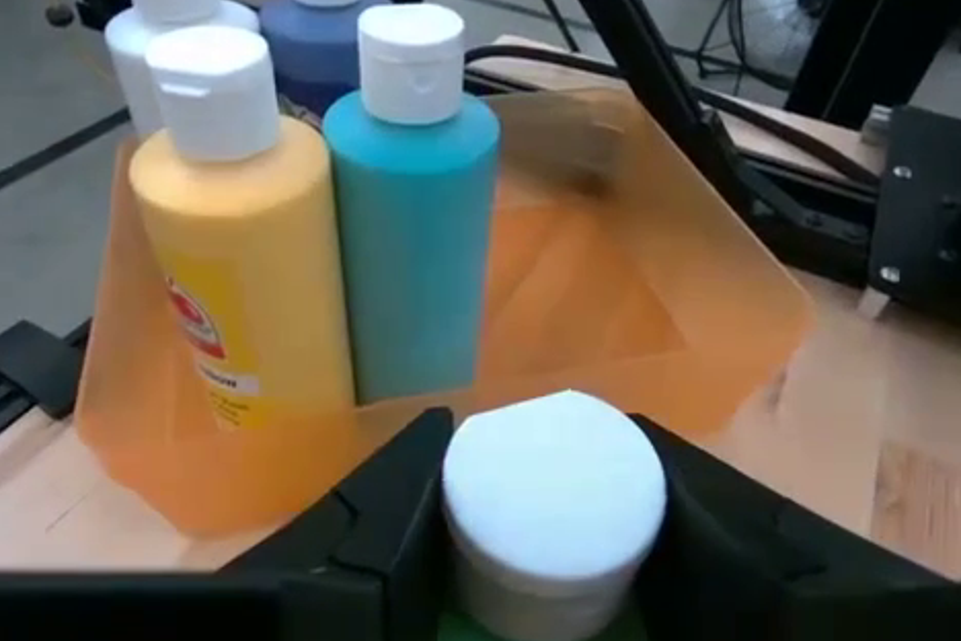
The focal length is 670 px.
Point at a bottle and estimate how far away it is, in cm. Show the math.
Pixel: (411, 130)
Endpoints: (338, 208), (493, 189)
Size in the image = √((493 - 338)² + (208 - 189)²) = 156 px
Real size ≈ 4.4 cm
Depth = focal length · real size / size in the image = 670 · 4.4 / 156 = 18.9 cm
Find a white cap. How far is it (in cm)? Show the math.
Pixel: (210, 62)
Endpoints: (202, 26), (228, 159)
Size in the image = √((228 - 202)² + (159 - 26)²) = 136 px
Real size ≈ 3.1 cm
Depth = focal length · real size / size in the image = 670 · 3.1 / 136 = 15.3 cm
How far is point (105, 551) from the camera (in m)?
0.24
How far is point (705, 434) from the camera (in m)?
0.28
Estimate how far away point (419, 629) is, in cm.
7.6
